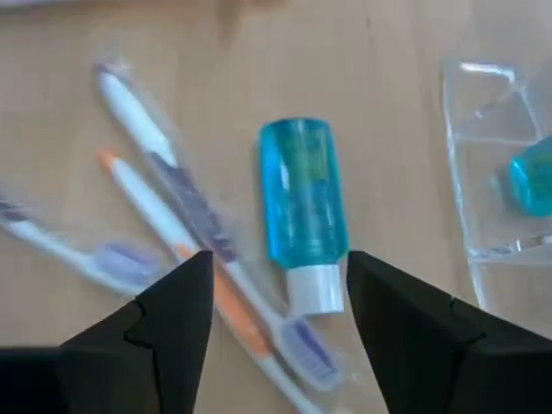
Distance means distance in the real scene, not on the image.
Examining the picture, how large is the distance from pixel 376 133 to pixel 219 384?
0.145m

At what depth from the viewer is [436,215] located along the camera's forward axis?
194 millimetres

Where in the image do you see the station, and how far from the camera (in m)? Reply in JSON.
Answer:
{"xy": [511, 173], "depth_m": 0.208}

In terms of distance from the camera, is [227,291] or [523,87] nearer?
[227,291]

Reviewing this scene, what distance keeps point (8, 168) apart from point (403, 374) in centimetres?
17.4

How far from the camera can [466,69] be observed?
229mm

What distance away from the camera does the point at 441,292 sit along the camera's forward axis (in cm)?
8.1

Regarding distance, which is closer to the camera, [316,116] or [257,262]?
[257,262]

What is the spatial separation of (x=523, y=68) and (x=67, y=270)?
0.279 meters

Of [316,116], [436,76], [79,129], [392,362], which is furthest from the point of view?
[436,76]

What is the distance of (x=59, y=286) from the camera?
14.8 centimetres

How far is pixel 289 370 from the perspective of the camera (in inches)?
6.20

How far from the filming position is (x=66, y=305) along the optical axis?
147 millimetres

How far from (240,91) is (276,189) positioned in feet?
0.201

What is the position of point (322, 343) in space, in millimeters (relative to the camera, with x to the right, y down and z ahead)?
(20, 59, 164)

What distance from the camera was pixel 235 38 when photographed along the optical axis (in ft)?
0.667

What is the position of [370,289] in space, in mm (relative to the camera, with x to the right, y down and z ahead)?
(23, 20, 92)

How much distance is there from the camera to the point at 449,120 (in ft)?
0.705
